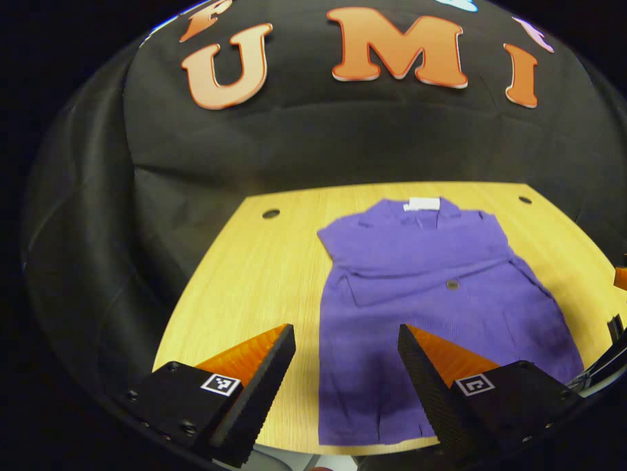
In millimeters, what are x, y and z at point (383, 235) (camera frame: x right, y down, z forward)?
(152, 1, 461)

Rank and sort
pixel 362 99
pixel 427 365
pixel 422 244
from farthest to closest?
pixel 362 99 > pixel 422 244 > pixel 427 365

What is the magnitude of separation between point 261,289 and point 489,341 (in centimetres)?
39.6

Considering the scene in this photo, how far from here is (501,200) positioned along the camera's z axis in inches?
18.88

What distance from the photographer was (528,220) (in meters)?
0.381

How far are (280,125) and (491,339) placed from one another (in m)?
0.755

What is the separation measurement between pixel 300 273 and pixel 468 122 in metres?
0.672

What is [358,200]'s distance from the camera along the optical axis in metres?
0.617

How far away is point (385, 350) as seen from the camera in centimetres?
24.3

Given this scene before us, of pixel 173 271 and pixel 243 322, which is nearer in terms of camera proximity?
pixel 243 322

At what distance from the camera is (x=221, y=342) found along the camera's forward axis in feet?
0.972

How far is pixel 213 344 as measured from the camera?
29.3cm

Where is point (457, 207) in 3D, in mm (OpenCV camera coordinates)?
(373, -86, 481)

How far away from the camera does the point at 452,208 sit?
1.585 feet

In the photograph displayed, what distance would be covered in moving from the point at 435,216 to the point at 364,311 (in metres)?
0.340

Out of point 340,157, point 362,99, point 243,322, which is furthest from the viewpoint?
point 340,157

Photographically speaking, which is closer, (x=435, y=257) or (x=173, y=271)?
(x=435, y=257)

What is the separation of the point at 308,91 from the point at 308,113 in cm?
7.8

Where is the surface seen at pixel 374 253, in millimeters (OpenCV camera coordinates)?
(119, 41, 417)

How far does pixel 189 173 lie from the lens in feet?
2.430

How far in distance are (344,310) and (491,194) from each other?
0.627 meters

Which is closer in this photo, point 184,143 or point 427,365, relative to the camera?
point 427,365

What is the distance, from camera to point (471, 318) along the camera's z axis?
245 mm
